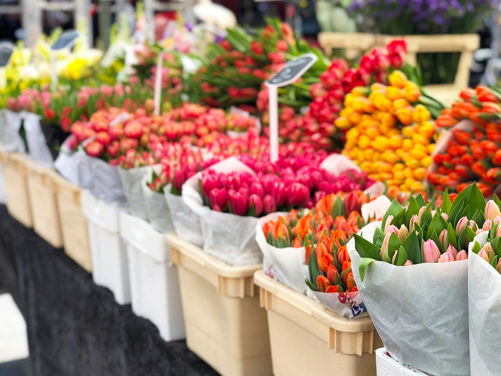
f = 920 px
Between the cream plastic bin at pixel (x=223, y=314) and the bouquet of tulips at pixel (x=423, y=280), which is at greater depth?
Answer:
The cream plastic bin
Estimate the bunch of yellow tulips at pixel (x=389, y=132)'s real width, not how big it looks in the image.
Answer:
0.32 m
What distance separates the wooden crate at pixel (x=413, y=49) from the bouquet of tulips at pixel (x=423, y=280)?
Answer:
2.07 m
